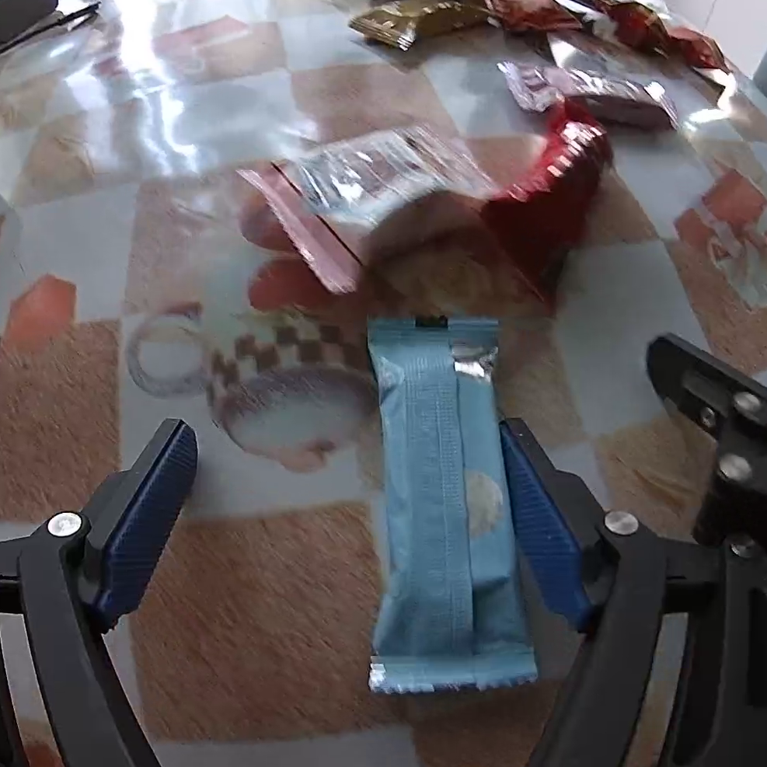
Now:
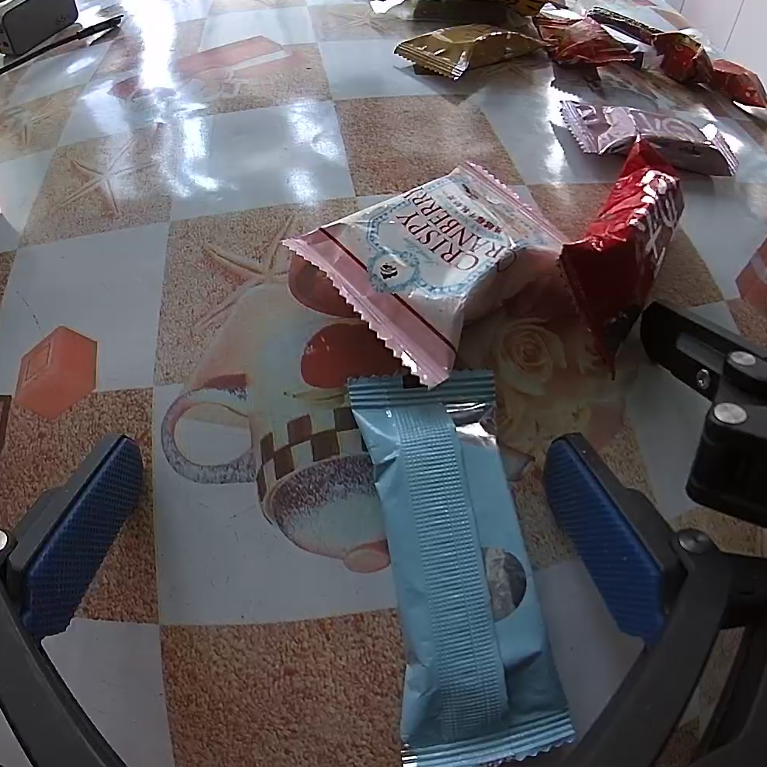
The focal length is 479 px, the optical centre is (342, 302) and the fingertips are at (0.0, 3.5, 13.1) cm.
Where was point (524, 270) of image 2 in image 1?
[448, 210]
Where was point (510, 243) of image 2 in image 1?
[430, 184]
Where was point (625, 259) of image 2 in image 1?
[551, 203]
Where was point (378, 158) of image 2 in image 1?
[326, 120]
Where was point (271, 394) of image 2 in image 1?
[221, 317]
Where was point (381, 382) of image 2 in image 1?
[317, 305]
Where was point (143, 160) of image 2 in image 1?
[118, 130]
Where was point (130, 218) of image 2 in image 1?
[106, 180]
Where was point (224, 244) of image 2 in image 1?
[186, 197]
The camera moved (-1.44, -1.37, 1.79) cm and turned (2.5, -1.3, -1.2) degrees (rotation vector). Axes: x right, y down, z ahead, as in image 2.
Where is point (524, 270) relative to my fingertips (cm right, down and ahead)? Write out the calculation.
Same point in image 1: (448, 210)
Lens distortion: too large to triangulate
Depth ≈ 12.4 cm
Right of the camera ≈ 5.0 cm
Down from the camera ≈ -0.9 cm
Offset = (right, down, depth) - fingertips = (5.0, -0.9, 12.4) - (0.0, 3.5, 13.1) = (5.0, -4.4, -0.7) cm
Between the fingers? no
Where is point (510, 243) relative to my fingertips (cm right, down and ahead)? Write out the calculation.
Same point in image 1: (430, 184)
Lens distortion: too large to triangulate
Depth ≈ 12.0 cm
Right of the camera ≈ 4.4 cm
Down from the camera ≈ -1.6 cm
Offset = (right, down, depth) - fingertips = (4.4, -1.6, 12.0) - (0.0, 3.5, 13.1) = (4.4, -5.1, -1.1) cm
Between the fingers? no
